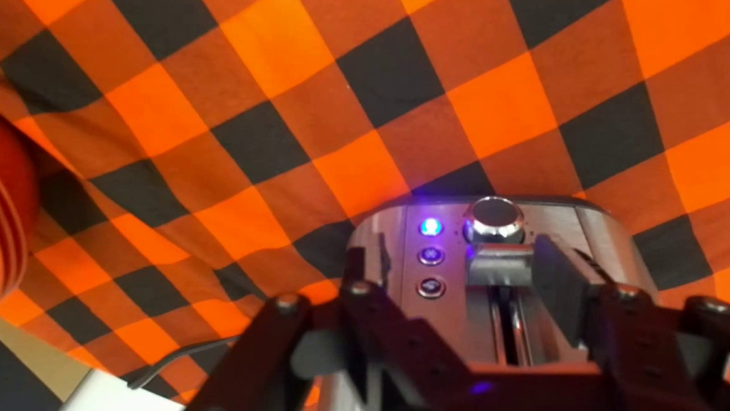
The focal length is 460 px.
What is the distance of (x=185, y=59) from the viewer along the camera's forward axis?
236 mm

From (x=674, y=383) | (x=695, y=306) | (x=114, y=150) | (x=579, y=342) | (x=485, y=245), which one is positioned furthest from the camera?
(x=114, y=150)

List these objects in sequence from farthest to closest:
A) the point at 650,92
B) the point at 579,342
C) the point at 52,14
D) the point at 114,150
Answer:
the point at 114,150 > the point at 52,14 > the point at 650,92 > the point at 579,342

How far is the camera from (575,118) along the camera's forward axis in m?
0.218

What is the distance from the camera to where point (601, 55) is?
0.202 meters

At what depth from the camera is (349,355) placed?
117mm

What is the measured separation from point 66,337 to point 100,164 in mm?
205

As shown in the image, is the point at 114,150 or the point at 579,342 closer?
the point at 579,342

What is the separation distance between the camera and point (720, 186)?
22.5 cm

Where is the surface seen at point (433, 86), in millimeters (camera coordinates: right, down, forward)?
(33, -57, 222)

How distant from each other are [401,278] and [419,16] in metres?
0.116

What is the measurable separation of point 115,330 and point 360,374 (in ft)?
1.059

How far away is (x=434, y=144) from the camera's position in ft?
0.780

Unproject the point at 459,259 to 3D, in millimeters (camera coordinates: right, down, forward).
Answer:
(41, 23, 198)

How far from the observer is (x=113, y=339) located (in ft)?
1.231

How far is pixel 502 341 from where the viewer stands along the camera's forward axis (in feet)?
0.541

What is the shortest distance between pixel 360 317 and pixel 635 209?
19.3 cm

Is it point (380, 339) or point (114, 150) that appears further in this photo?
point (114, 150)

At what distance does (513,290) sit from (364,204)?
108 millimetres

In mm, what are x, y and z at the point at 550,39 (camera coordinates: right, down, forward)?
(82, -73, 202)

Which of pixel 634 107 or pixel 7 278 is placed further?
pixel 7 278

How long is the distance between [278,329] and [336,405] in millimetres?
78

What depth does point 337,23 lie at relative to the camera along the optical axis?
0.214 metres
